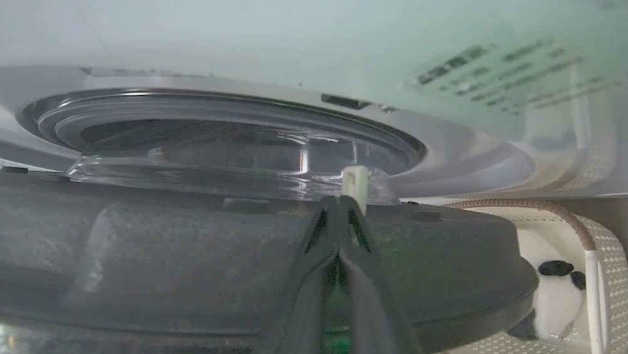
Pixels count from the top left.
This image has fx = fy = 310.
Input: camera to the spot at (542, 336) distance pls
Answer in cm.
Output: 38.7
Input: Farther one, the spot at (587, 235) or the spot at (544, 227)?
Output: spot at (544, 227)
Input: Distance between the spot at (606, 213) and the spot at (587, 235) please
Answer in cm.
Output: 16.1
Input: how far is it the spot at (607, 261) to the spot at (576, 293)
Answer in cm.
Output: 9.0
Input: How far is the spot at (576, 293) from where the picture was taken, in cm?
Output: 37.0
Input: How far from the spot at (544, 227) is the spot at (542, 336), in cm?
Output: 14.6
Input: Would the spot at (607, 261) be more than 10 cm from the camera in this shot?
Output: Yes.
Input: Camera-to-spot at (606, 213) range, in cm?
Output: 40.4
